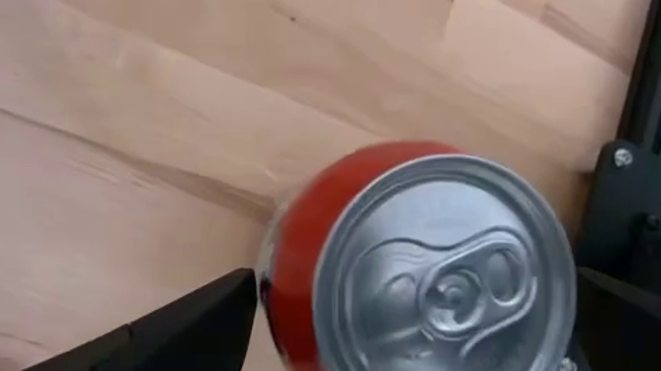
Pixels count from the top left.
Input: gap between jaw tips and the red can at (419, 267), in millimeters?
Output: 25 mm in a straight line.
